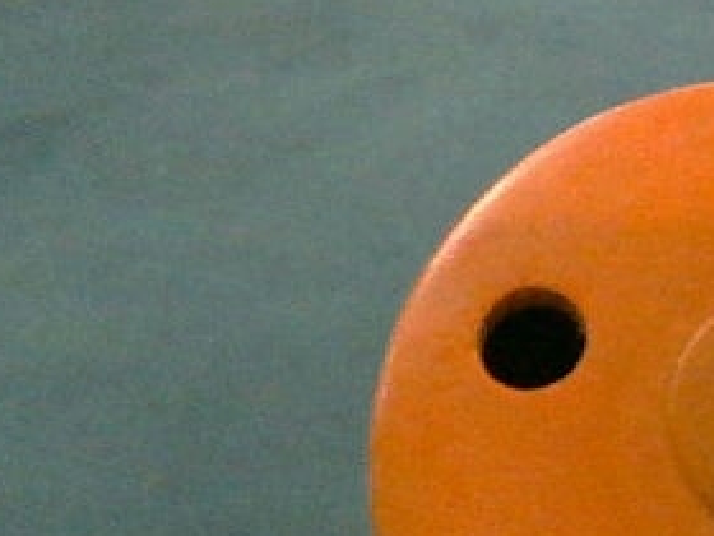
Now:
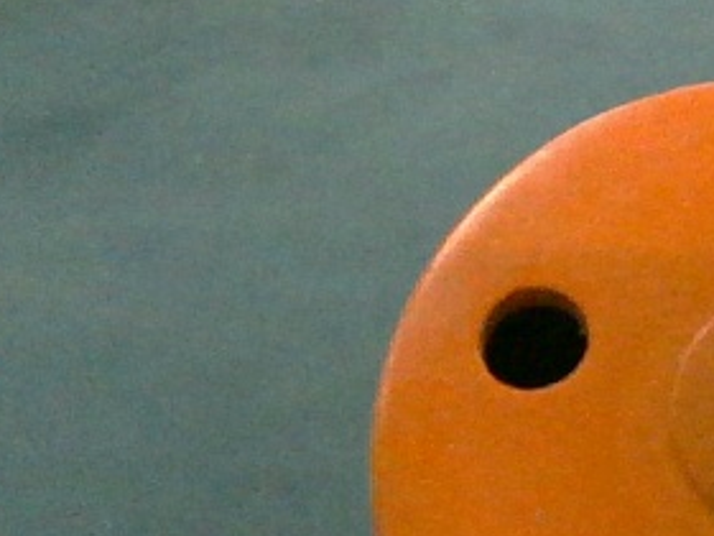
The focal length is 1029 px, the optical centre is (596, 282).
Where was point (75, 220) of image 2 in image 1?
[33, 238]
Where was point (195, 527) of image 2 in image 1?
out of view
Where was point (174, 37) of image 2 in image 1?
[141, 38]
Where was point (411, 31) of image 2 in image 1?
[387, 30]
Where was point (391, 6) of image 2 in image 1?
[366, 3]
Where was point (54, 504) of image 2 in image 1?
out of view
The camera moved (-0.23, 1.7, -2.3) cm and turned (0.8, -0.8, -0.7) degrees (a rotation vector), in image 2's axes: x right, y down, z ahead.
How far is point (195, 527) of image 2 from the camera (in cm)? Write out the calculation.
Match in image 1: out of view, so can't triangulate
Depth ~ 40.6 cm
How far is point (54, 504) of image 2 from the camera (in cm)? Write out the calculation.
Match in image 1: out of view, so can't triangulate
Depth ~ 41.4 cm
